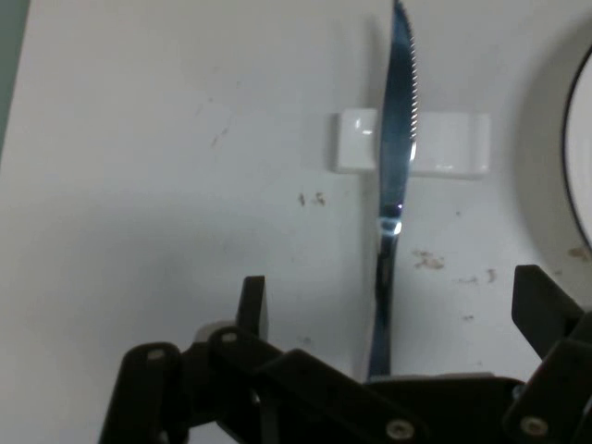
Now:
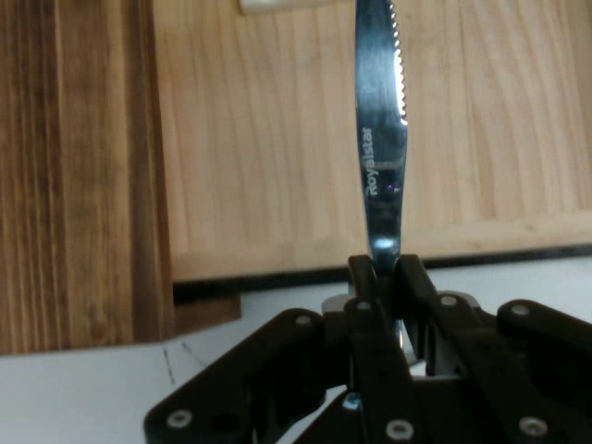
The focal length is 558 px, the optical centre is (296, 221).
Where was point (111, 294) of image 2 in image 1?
out of view
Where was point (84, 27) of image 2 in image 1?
out of view
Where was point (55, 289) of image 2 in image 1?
out of view
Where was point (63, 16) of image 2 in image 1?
out of view
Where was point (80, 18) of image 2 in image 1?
out of view
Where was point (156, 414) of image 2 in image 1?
on the gripper
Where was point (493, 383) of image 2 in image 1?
on the gripper
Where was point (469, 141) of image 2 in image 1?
out of view
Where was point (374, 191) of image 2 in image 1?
moved
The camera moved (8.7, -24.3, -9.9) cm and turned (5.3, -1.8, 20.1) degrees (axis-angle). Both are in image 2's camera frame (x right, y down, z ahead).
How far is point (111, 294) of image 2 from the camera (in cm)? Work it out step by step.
In image 1: out of view, so can't triangulate
Depth: about 27.7 cm
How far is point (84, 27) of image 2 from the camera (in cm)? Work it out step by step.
In image 1: out of view, so can't triangulate
Depth: about 29.6 cm
